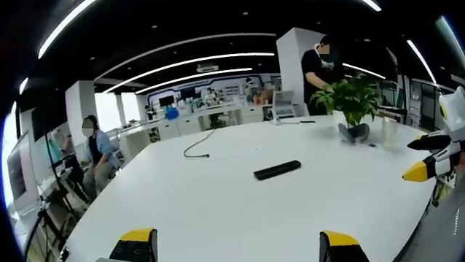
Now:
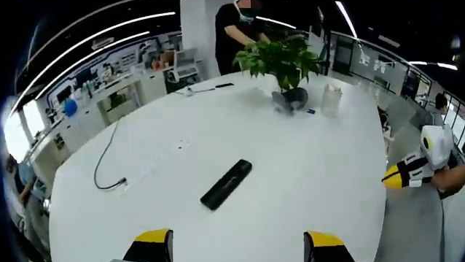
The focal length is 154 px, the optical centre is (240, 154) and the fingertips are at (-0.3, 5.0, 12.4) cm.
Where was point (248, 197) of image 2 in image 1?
[289, 180]
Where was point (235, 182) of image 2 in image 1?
[284, 170]
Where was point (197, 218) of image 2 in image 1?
[246, 182]
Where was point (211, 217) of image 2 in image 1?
[257, 184]
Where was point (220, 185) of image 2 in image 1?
[272, 169]
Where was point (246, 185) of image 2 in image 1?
[292, 174]
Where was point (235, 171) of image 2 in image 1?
[287, 164]
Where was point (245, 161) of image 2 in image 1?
[297, 161]
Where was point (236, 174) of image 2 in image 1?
[287, 166]
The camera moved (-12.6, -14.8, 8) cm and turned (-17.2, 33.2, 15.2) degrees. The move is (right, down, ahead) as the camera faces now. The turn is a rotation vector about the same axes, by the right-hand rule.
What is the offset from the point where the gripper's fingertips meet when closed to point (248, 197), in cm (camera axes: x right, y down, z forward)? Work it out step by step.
Same point in image 1: (289, 180)
Lens distortion: small
Without the rotation = (289, 180) rotated by (17.2, -33.2, -15.2) degrees = (196, 131)
Shift in y = 131 − 197 = -66 px
Pixels from centre = 131 − 154 = -23 px
Depth = (focal length × move down − pixels from centre × move ahead) / shift = (154 × (-14.8) − (-23) × 8) / (-66) = (-2279.2 − (-184)) / (-66) = -2095.2 / (-66) = 31.7 cm
Right of the camera ≈ 1.8 cm
Down from the camera ≈ 9.0 cm
Offset = (right, down, depth) − fingertips = (1.8, 9.0, 31.7) − (-0.3, 5.0, 12.4) = (2.1, 4.0, 19.3) cm
Between the fingers? no
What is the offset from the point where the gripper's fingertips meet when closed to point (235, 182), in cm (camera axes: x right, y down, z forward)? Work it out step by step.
Same point in image 1: (284, 170)
Lens distortion: small
Without the rotation = (284, 170) rotated by (17.2, -33.2, -15.2) degrees = (189, 122)
Shift in y = 122 − 182 = -60 px
Pixels from centre = 122 − 154 = -32 px
Depth = (focal length × move down − pixels from centre × move ahead) / shift = (154 × (-14.8) − (-32) × 8) / (-60) = (-2279.2 − (-256)) / (-60) = -2023.2 / (-60) = 33.7 cm
Right of the camera ≈ -1.2 cm
Down from the camera ≈ 6.0 cm
Offset = (right, down, depth) − fingertips = (-1.2, 6.0, 33.7) − (-0.3, 5.0, 12.4) = (-0.9, 1.0, 21.3) cm
Between the fingers? no
